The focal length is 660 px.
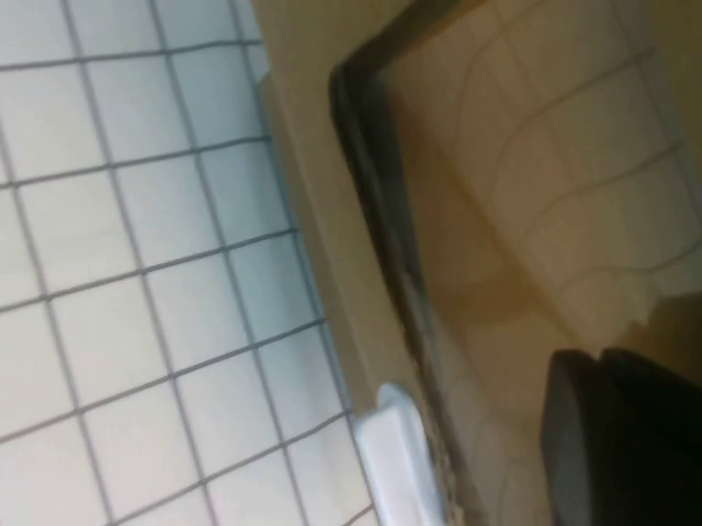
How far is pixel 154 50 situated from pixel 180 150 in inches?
1.95

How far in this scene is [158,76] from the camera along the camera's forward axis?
31.8 cm

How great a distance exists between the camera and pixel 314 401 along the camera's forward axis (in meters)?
0.332

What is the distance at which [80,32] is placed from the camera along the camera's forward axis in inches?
11.93

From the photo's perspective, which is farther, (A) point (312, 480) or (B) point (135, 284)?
(A) point (312, 480)

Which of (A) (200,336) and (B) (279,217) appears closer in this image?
(A) (200,336)

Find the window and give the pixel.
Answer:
(527,219)

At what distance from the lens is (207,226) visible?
318mm

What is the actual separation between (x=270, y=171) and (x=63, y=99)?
10.1cm

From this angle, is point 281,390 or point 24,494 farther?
point 281,390

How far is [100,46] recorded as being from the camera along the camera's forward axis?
1.005 feet

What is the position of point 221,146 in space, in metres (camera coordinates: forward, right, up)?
(0.329, -0.060, 0.062)

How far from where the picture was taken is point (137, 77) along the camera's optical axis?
31.3 cm

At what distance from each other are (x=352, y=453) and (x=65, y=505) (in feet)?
0.444

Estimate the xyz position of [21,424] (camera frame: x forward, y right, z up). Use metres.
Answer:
(0.266, -0.128, -0.062)

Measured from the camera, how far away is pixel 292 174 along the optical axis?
32.9 cm

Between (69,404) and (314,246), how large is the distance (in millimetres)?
131

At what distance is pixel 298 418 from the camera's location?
0.326m
